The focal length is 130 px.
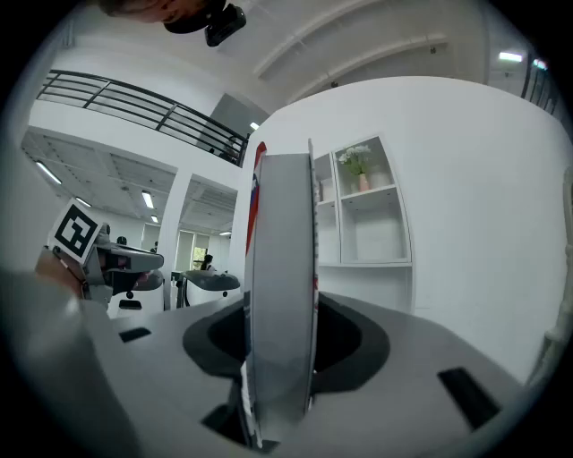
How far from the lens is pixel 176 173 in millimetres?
1437

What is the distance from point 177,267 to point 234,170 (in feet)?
18.92

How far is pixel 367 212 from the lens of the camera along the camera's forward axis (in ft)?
2.38

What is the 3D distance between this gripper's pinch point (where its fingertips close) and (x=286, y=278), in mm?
35

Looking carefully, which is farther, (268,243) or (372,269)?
(372,269)

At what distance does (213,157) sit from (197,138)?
59.8cm

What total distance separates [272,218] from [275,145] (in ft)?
6.22

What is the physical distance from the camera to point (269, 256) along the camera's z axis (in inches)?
3.34

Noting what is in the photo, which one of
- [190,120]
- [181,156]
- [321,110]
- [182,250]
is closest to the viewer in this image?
[321,110]

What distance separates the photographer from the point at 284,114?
1729 millimetres

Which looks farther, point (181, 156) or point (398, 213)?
point (181, 156)

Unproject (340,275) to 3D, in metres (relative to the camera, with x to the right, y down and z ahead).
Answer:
(0.339, 0.300, 0.777)

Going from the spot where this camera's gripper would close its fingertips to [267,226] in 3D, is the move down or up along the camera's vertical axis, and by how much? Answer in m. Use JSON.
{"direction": "up", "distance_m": 0.053}

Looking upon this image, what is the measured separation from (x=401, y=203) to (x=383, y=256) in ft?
1.05

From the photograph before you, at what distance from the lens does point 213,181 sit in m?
1.83

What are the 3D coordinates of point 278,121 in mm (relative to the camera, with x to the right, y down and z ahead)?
(-109, -1636, 1776)

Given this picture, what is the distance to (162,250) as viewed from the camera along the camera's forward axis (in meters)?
1.24

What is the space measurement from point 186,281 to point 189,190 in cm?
187.5

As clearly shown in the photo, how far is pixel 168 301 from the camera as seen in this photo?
3.847 ft

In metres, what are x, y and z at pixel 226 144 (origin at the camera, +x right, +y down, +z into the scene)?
(-1.126, -1.552, 2.190)

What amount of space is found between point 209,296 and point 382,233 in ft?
4.47

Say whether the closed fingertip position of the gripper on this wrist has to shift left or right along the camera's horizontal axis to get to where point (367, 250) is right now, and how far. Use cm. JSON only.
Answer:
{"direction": "right", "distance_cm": 46.6}

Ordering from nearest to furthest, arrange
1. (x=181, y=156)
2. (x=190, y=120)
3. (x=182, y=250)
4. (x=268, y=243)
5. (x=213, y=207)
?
(x=268, y=243) → (x=181, y=156) → (x=190, y=120) → (x=213, y=207) → (x=182, y=250)

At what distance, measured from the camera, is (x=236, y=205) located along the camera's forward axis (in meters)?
2.02

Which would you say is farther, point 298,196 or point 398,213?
point 398,213

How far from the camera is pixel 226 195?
2.46 m

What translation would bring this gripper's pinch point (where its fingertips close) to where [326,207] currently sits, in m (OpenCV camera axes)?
(0.235, -0.160, 0.634)
